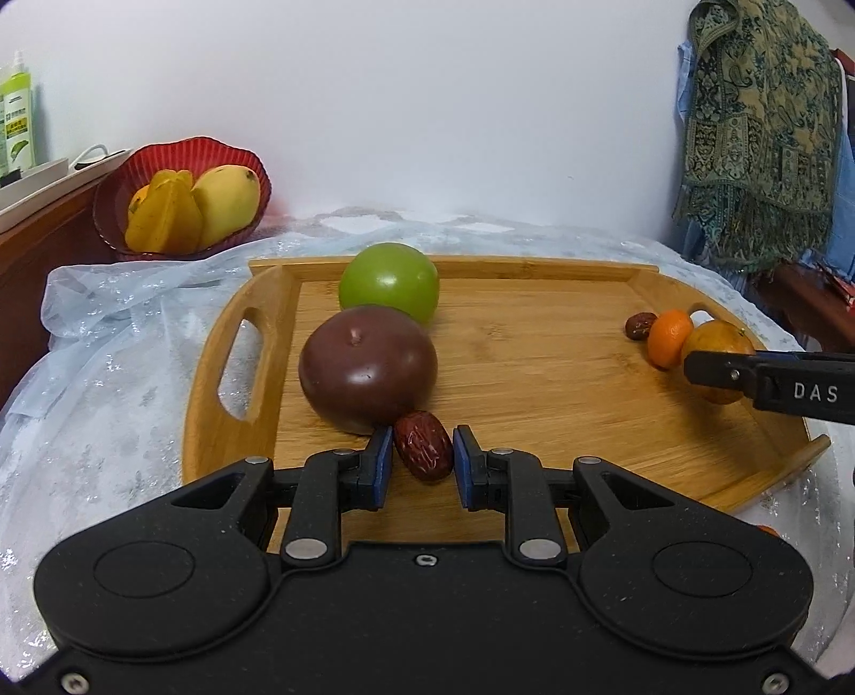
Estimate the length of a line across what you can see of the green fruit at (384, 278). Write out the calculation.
True span ≈ 5.7 cm
Opposite edges: (345, 271), (439, 288)
Apparent span = √((439 - 345)² + (288 - 271)²) = 96 px
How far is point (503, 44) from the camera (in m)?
0.46
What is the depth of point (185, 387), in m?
0.20
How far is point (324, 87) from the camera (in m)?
0.47
